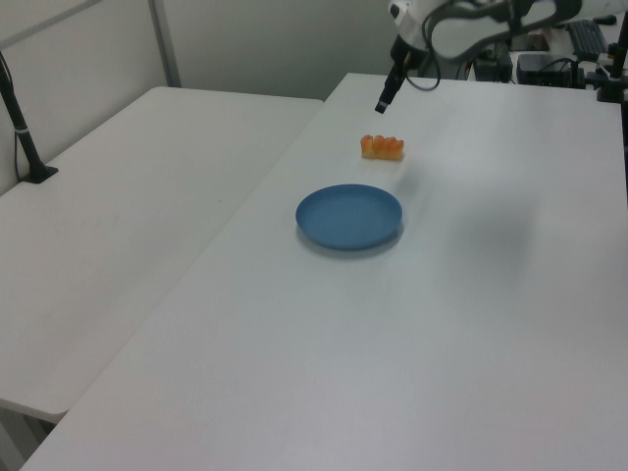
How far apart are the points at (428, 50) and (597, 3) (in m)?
0.348
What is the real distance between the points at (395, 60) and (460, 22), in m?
0.226
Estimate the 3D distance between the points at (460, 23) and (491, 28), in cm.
5.1
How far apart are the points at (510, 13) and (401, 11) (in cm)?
26.8
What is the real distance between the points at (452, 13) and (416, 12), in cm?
13.3
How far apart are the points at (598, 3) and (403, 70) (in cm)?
39.4
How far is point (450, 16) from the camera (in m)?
1.013
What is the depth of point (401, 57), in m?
1.205
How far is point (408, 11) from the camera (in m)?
1.149
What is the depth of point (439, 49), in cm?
104.7
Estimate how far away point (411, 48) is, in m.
1.207
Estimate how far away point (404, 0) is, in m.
1.209
